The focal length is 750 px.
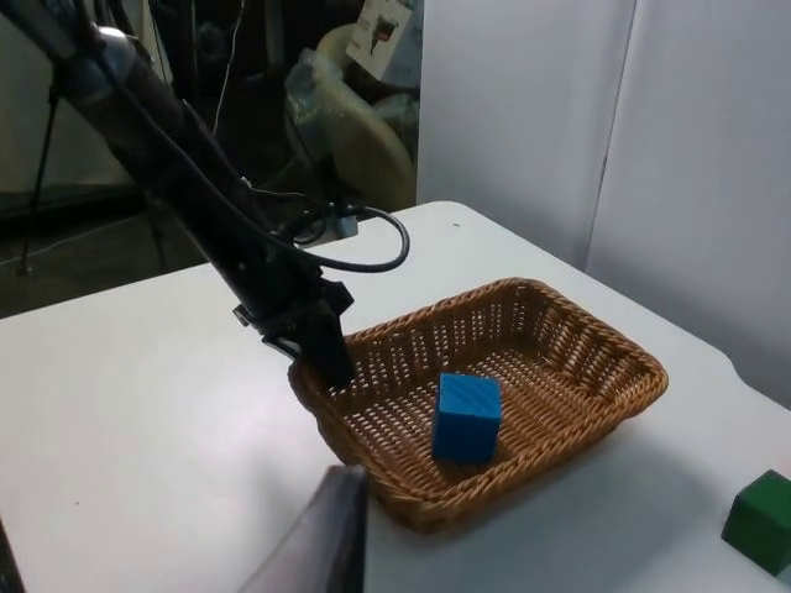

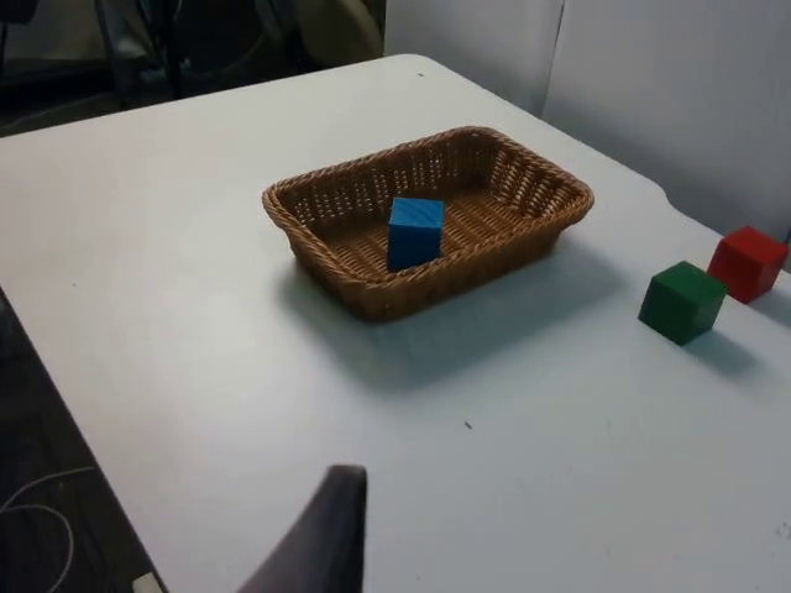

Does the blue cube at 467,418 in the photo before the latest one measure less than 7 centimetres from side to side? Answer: Yes
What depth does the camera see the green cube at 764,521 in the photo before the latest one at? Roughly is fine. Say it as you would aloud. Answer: Fifty-eight centimetres
